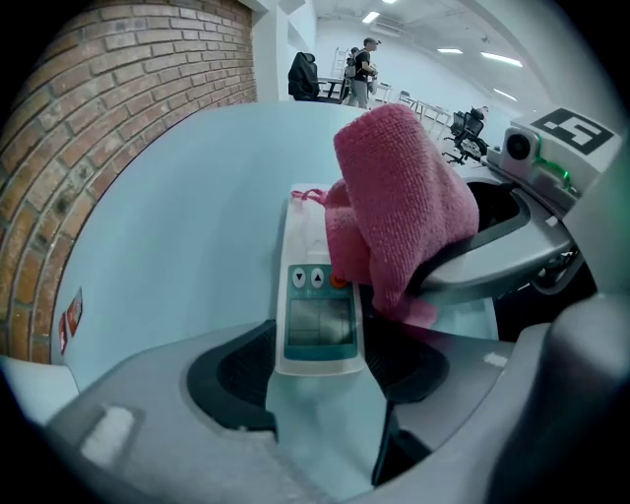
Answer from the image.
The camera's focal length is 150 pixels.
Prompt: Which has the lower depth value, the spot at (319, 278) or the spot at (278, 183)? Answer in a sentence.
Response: Measured from the camera, the closer of the spot at (319, 278) and the spot at (278, 183) is the spot at (319, 278).

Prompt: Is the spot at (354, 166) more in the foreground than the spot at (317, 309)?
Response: yep

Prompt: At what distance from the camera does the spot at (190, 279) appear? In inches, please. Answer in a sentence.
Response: The spot at (190, 279) appears at a camera distance of 4 in.

